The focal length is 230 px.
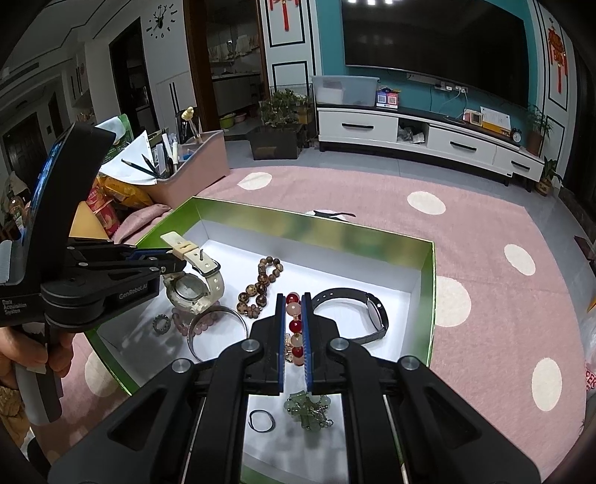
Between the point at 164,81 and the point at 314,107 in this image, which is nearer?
the point at 314,107

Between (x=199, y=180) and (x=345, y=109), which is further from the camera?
(x=345, y=109)

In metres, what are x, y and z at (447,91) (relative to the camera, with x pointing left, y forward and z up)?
(-1.224, 1.233, 1.211)

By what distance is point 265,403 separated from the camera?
0.15 m

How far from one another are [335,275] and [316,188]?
8.00 inches

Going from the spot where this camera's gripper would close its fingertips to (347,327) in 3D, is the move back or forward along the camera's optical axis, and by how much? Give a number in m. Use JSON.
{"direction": "forward", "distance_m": 0.069}

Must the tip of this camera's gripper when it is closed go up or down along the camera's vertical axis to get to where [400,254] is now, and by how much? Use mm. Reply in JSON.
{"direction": "up", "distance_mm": 25}

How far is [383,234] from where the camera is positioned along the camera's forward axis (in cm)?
18.7

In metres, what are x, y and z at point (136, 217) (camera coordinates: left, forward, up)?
(0.293, 0.351, 0.045)

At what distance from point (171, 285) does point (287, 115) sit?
1865 mm

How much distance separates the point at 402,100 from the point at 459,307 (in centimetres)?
191.0

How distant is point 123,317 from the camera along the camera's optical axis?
19.3cm

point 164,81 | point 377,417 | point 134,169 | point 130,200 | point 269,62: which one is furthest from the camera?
point 164,81

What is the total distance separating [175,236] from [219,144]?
1.046 feet

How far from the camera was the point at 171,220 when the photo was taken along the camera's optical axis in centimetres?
24.2

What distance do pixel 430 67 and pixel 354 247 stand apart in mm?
1913

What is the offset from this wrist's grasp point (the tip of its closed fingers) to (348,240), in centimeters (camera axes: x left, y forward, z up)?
(-4.8, 7.8, 3.7)

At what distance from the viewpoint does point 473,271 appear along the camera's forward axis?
8.84 inches

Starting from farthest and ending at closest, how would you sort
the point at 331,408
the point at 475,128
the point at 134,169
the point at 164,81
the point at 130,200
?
1. the point at 164,81
2. the point at 475,128
3. the point at 130,200
4. the point at 134,169
5. the point at 331,408

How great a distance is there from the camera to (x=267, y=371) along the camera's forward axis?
0.214 ft

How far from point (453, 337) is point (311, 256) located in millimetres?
173

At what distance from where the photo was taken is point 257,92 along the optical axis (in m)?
3.19

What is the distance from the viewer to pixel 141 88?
2631 millimetres

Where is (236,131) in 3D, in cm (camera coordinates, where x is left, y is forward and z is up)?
(75.5, 265.7, 142.7)

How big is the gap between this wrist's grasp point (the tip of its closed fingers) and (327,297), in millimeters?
87

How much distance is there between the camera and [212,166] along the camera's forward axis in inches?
17.36
